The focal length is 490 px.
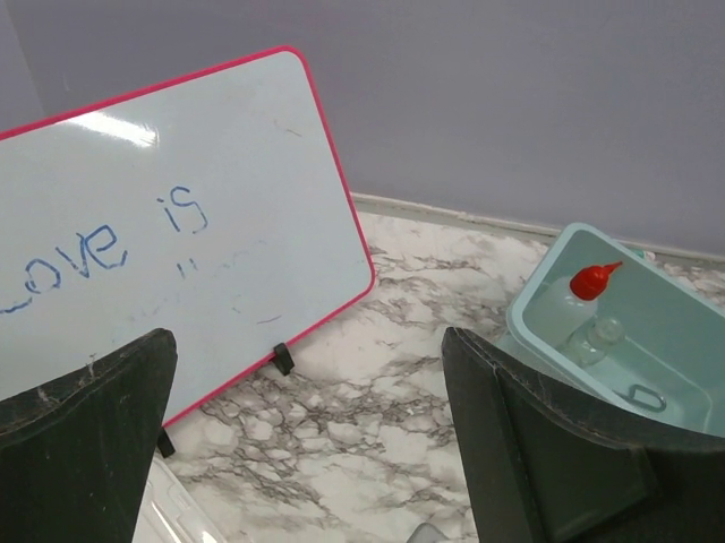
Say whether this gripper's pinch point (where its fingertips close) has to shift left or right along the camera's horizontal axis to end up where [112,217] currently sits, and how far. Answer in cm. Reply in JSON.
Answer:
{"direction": "left", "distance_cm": 20.7}

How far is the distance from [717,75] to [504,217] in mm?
318

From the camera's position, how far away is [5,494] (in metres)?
0.07

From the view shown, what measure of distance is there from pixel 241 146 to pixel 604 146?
1.661 ft

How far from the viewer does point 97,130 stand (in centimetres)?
40.6

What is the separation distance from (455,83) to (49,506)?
628mm

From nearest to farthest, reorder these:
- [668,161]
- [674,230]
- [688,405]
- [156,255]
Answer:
[156,255] → [688,405] → [668,161] → [674,230]

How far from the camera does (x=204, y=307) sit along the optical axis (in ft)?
1.60

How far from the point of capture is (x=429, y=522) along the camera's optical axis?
19.96 inches

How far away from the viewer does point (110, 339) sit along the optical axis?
434 millimetres

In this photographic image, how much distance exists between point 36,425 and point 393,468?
19.72 inches

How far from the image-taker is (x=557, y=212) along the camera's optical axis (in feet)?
2.65

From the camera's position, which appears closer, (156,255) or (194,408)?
(156,255)

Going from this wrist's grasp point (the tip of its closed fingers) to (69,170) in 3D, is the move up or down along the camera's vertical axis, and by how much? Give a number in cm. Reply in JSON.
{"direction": "up", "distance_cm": 10.6}

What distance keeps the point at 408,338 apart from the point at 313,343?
12.3cm

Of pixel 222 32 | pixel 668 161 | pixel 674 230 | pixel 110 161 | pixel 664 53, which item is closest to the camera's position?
pixel 110 161

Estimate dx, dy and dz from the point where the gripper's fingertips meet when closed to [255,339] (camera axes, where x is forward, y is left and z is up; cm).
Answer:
(37.8, 10.1, -5.4)

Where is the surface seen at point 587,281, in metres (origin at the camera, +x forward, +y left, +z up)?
(0.568, -0.254, -0.011)

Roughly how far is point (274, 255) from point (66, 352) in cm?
22.0

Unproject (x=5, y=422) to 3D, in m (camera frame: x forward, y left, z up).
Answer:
(0.074, 0.057, -0.024)

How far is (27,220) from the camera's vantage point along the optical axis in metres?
0.38

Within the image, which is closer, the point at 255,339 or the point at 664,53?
the point at 255,339

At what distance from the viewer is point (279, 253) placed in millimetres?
534

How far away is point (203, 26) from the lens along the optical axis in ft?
1.79

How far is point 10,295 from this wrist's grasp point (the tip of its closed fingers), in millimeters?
357

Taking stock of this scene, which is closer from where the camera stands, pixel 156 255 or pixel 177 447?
pixel 156 255

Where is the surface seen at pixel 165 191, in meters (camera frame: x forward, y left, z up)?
(0.450, 0.185, 0.075)
